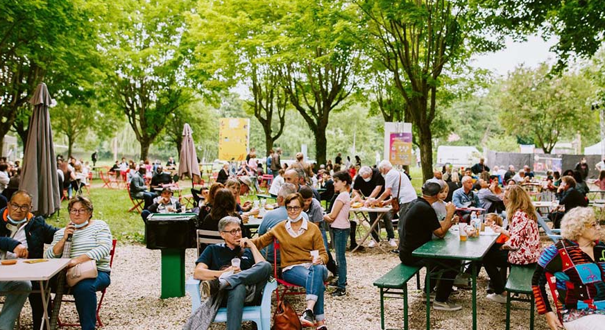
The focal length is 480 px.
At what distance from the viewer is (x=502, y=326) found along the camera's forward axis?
16.1ft

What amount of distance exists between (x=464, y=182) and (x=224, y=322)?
6830 millimetres

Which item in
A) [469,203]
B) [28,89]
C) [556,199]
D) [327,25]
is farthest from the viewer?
[28,89]

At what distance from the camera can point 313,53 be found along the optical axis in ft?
59.5

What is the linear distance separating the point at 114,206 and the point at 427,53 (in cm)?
1058

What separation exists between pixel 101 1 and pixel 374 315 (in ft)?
63.9

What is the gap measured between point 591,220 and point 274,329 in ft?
9.97

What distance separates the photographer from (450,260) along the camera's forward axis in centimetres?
522

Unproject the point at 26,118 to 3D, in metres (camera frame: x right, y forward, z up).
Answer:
(-14.16, 25.58, 2.40)

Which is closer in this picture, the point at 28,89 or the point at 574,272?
the point at 574,272

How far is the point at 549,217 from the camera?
12.1 meters

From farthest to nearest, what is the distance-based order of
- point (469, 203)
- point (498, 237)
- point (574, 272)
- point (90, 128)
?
point (90, 128)
point (469, 203)
point (498, 237)
point (574, 272)

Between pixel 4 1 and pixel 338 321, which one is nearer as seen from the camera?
pixel 338 321

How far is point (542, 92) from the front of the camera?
3412cm

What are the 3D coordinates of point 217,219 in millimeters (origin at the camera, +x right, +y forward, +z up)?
(-985, 5656, -636)

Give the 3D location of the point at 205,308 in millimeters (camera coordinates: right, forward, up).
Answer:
(-886, 4460, -1325)

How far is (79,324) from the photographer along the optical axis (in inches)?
200

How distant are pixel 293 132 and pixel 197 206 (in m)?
48.9

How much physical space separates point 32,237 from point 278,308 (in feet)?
8.14

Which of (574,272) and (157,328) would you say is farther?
(157,328)

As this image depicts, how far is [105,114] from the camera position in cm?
3931

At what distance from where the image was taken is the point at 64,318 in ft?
17.5

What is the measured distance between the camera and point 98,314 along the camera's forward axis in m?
5.31
